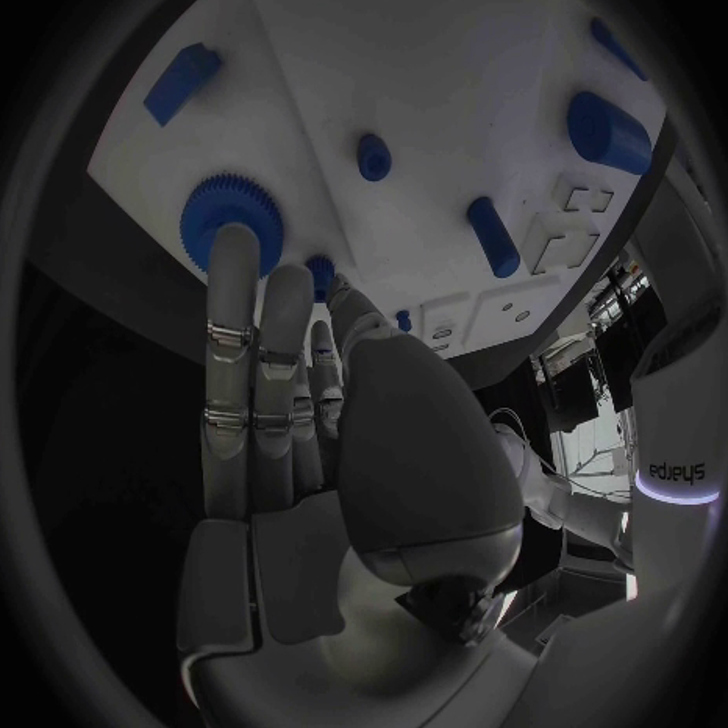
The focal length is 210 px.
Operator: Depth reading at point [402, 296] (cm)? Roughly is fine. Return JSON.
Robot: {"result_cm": 19}
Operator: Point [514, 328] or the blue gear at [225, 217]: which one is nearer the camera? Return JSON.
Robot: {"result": "blue gear at [225, 217]"}
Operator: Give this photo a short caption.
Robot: Robot hand reaching toward blue gears
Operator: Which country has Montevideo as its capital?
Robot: Montevideo is the capital of Uruguay.
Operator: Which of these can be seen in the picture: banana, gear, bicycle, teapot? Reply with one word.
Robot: Gear
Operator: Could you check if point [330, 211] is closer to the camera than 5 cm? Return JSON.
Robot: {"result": false}
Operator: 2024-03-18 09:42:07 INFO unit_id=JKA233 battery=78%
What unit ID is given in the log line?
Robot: The unit ID is JKA233.
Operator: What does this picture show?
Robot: A grey robotic hand is reaching toward blue gears on a white board that also holds several blue pegs.
